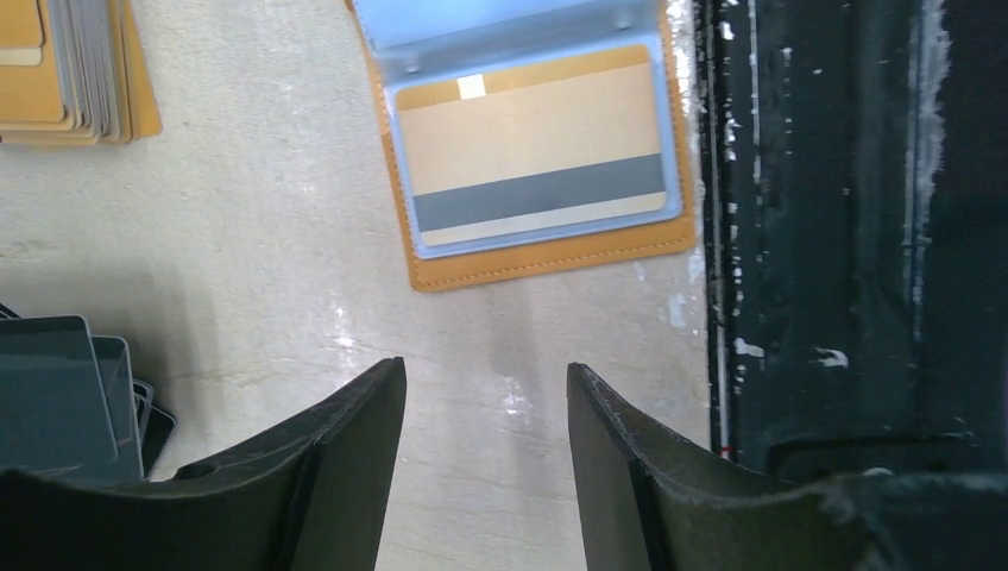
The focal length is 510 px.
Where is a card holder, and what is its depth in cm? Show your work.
Pixel: (534, 136)
Edges: (384, 147), (677, 100)
Size in the image = √((677 − 384)² + (147 − 100)²) = 297 px
True size ≈ 10.3 cm
Distance from the camera = focal length × true size ÷ size in the image = 510 × 10.3 ÷ 297 = 17.7 cm
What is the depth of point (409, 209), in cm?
18.2
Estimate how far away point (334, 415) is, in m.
0.10
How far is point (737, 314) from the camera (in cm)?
18.5
